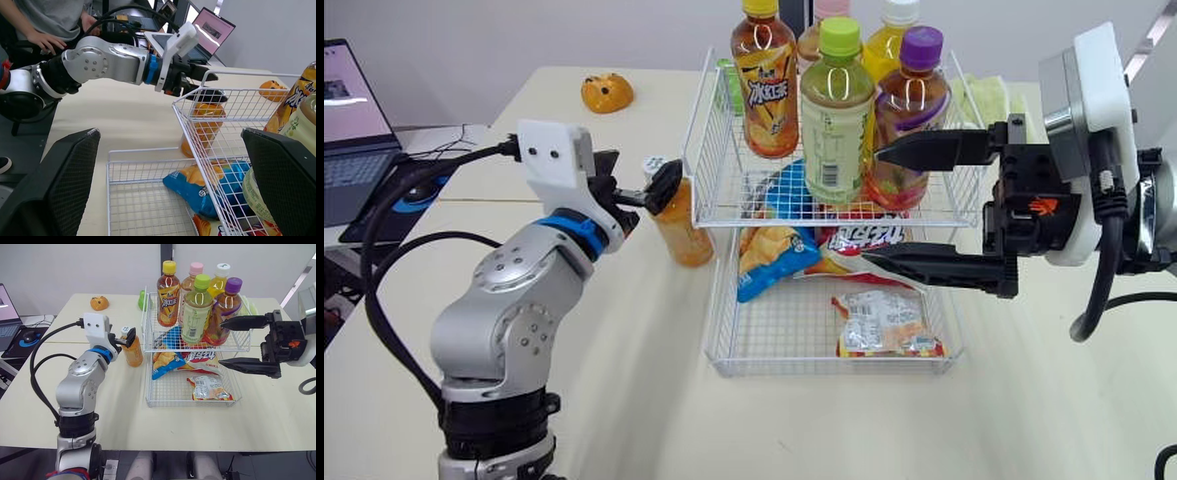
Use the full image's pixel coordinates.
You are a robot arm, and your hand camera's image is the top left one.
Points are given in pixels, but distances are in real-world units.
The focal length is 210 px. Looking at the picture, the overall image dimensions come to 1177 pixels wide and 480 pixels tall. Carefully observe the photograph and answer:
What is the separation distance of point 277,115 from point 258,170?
0.218 m

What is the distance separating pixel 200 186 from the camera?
0.291 metres

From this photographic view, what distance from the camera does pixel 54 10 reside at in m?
1.022

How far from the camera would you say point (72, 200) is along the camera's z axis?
0.228 ft

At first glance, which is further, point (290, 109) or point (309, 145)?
point (290, 109)

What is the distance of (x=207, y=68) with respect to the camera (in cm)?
37.1

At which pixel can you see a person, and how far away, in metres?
(48, 11), 1.013 metres

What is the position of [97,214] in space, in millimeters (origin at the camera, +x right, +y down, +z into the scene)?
(-95, 151, 326)

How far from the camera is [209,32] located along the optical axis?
1191mm

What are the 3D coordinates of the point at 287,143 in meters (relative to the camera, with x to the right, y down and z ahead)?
(0.046, 0.009, 0.075)

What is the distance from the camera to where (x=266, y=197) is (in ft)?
0.276

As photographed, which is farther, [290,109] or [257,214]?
[290,109]

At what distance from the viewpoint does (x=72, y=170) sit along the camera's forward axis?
2.72 inches

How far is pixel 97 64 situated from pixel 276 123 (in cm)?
27.0

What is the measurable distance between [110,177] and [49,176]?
33.8cm

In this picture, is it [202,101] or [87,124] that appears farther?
[87,124]

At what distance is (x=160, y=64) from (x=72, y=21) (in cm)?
97.8

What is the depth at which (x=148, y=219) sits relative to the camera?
0.337m
